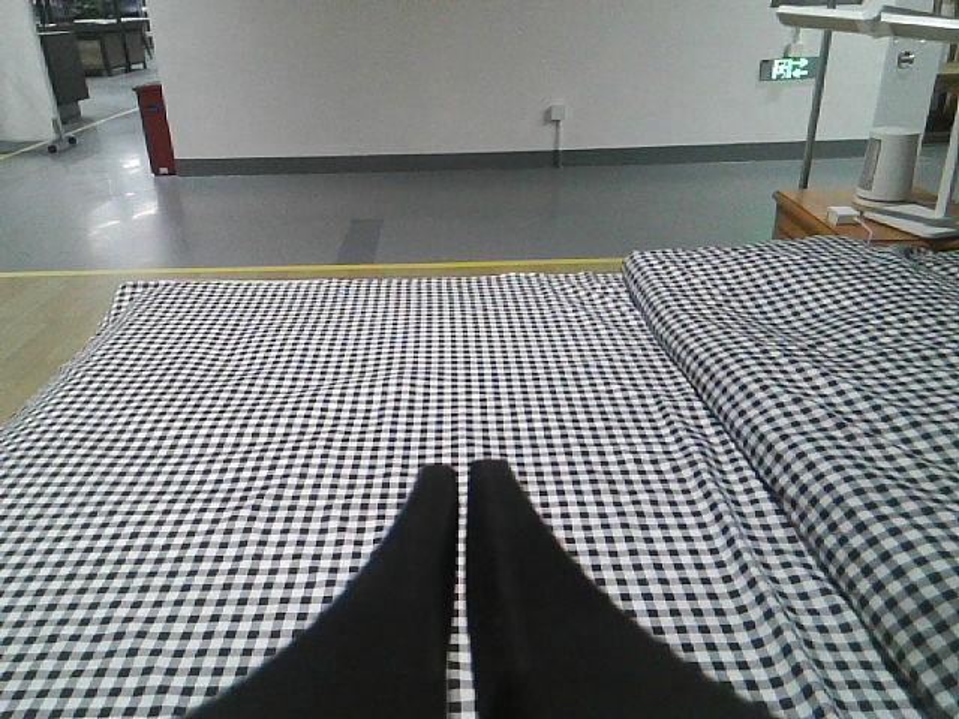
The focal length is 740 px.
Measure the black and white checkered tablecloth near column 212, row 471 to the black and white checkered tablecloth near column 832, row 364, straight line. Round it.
79 cm
